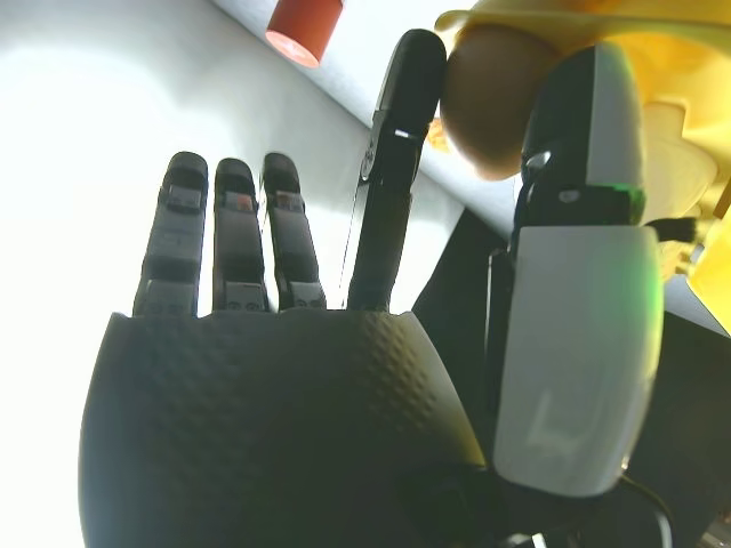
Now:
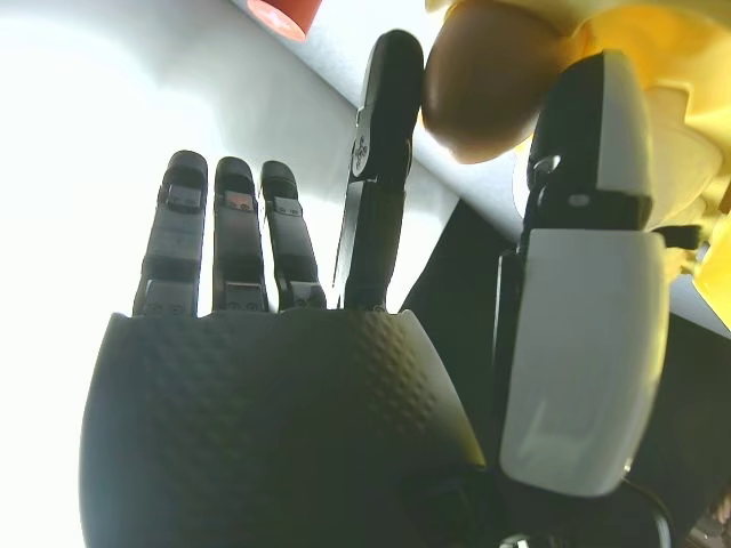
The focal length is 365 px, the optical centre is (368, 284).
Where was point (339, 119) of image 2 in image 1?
[347, 134]
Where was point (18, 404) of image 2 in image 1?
[44, 409]
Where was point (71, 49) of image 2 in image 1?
[99, 76]
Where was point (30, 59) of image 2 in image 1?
[62, 86]
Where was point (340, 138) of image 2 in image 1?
[349, 152]
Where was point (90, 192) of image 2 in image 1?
[115, 207]
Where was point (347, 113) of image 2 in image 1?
[355, 129]
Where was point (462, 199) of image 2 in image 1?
[467, 208]
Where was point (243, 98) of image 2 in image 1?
[257, 117]
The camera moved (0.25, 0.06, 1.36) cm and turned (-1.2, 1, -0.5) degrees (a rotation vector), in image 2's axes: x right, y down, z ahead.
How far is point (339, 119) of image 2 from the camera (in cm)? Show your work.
In image 1: (347, 134)
Lens distortion: small
Corrected for the turn = (347, 134) rotated by (1.2, -1, 0.5) degrees = (342, 125)
Disparity in y = 125 - 119 = 6 px, too small to triangulate
Depth by eye ~ 38.2 cm
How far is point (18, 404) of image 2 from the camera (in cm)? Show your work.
In image 1: (44, 409)
Lens distortion: too large to triangulate
Depth by eye ~ 30.2 cm
